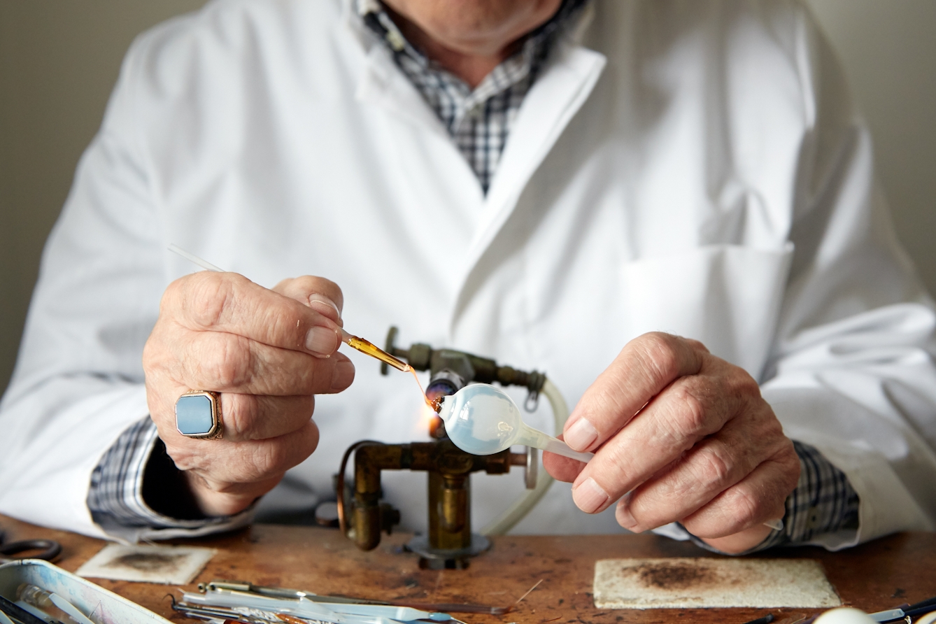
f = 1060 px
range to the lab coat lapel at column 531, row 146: 0.605 m
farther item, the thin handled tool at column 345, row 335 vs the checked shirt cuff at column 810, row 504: the checked shirt cuff
